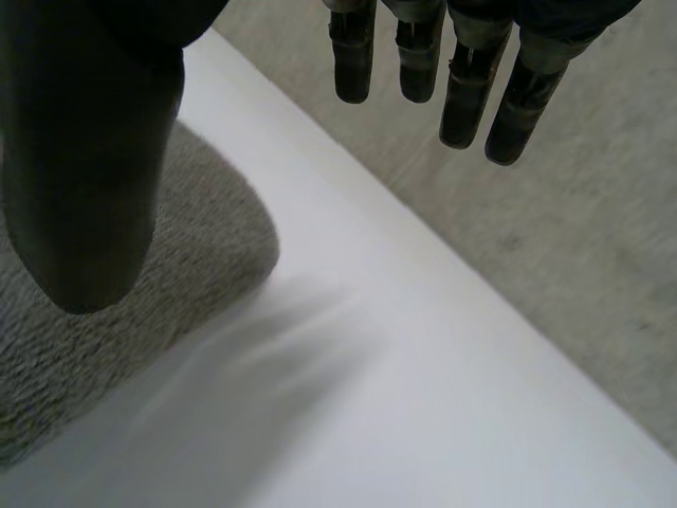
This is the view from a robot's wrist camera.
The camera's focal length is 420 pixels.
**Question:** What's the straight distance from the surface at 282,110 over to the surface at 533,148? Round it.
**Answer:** 40 centimeters

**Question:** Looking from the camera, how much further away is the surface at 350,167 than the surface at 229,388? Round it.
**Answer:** 44 centimeters

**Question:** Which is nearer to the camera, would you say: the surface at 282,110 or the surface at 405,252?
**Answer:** The surface at 405,252

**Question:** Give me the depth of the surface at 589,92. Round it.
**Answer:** 55 centimeters

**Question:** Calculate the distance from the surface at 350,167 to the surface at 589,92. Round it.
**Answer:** 35 centimeters

